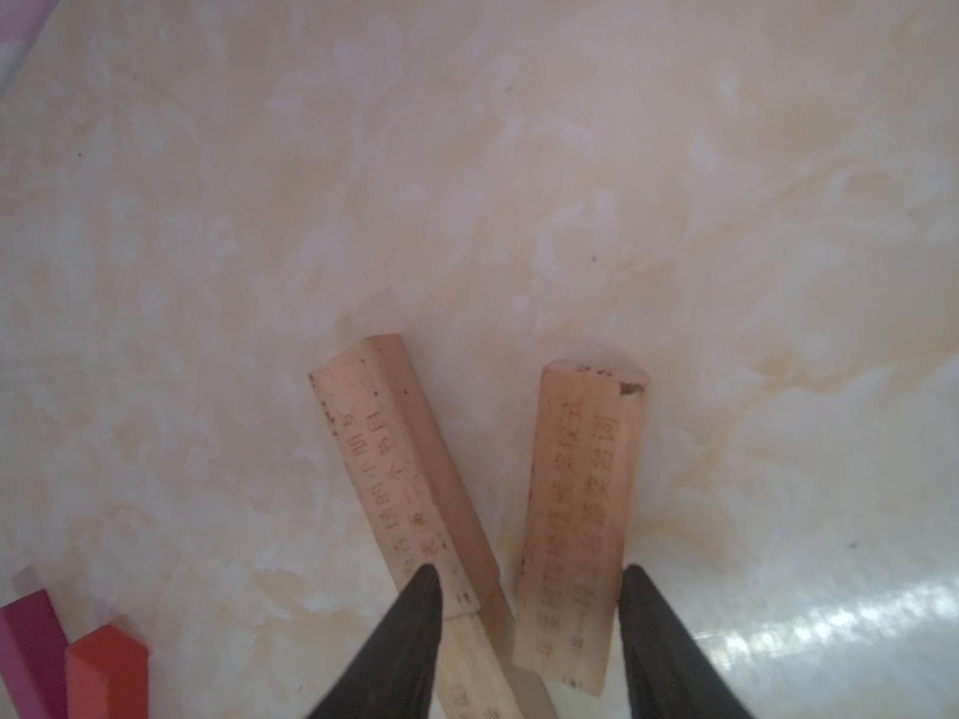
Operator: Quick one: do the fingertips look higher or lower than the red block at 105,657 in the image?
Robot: Higher
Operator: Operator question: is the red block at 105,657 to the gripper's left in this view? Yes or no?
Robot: Yes
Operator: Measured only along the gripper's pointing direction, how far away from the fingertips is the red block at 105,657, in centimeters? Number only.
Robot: 3.8
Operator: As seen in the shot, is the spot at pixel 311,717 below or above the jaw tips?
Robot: Below
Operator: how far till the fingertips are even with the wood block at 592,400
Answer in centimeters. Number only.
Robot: 1.1
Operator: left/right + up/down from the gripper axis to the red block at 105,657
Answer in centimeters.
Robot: left by 18.4, down by 9.9
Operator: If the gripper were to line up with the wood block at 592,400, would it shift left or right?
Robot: right
